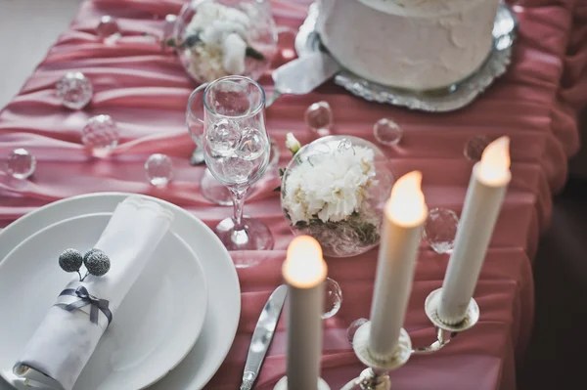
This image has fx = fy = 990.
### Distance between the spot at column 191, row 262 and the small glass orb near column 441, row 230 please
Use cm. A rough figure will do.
25 centimetres

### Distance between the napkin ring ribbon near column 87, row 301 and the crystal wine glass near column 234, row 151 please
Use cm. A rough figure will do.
20 centimetres

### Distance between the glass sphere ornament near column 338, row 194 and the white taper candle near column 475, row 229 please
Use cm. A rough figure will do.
24 centimetres

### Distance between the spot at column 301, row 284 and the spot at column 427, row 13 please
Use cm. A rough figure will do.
51 centimetres

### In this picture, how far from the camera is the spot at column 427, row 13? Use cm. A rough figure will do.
103 centimetres

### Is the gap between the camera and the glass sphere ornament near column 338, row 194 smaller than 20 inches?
nope

